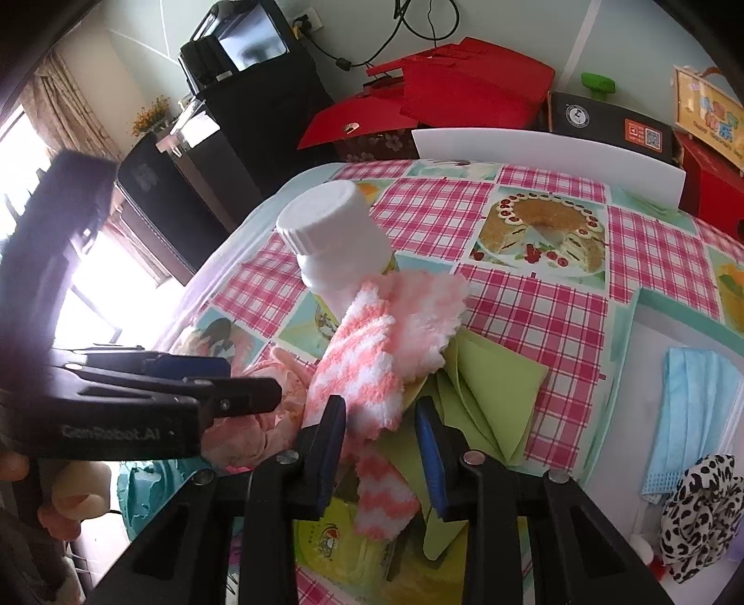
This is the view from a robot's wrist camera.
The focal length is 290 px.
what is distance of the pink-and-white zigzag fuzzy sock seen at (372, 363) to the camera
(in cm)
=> 12.0cm.
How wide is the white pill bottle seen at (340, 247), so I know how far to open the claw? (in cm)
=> 4.9cm.
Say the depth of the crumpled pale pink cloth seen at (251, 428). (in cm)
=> 12.7cm.
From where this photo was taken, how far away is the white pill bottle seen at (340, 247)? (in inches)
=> 5.5in.
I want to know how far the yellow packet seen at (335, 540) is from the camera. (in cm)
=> 11.0cm.
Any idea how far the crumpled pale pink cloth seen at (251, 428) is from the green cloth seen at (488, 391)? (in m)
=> 0.118m.
